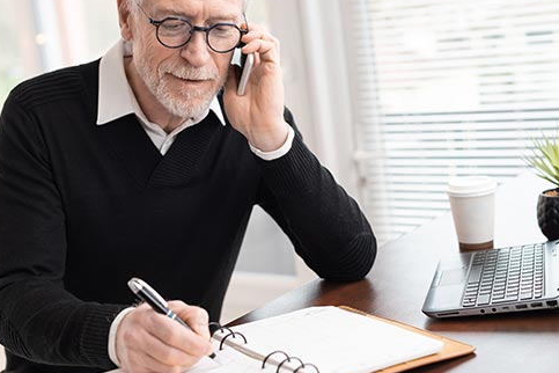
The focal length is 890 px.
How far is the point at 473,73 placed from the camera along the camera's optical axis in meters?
2.76

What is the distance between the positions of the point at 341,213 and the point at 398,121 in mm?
1325

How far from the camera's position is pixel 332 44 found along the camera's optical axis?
2.95m

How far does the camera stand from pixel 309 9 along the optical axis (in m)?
2.90

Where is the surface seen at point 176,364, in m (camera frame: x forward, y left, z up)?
(1.15, 0.13, -0.23)

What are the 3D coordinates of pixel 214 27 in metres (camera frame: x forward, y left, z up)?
(1.60, 0.12, 0.29)

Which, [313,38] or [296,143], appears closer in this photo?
[296,143]

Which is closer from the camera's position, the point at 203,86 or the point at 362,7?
the point at 203,86

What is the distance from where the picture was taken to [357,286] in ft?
5.16

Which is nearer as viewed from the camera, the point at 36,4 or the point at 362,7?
the point at 362,7

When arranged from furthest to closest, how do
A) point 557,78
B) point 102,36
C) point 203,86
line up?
1. point 102,36
2. point 557,78
3. point 203,86

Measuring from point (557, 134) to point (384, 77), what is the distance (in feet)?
2.05

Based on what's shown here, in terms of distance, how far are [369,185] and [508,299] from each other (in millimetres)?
1746

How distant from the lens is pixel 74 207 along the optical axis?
1.69 meters

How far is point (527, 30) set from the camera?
2.61 m

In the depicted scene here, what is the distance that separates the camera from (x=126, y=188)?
1.73m

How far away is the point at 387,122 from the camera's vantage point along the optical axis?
2.98 meters

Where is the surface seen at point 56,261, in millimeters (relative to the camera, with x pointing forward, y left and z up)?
(1569, 395, -132)

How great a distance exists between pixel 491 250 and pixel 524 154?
1.20 meters

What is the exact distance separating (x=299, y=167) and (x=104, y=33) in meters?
2.05

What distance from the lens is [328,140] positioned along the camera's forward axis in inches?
118

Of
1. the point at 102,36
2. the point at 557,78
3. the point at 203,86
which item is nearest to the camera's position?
the point at 203,86

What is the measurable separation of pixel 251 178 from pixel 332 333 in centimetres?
60
